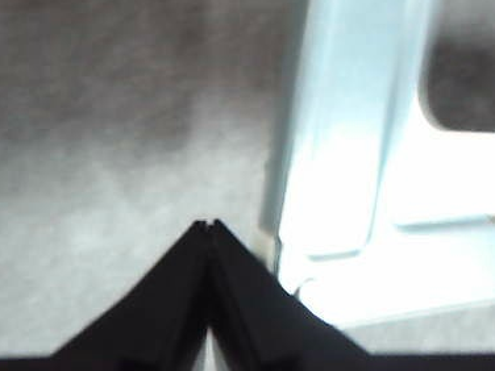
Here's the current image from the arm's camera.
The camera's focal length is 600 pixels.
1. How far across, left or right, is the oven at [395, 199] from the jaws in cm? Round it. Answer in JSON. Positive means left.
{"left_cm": -4}
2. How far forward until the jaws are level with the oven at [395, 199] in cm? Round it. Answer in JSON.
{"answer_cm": 2}
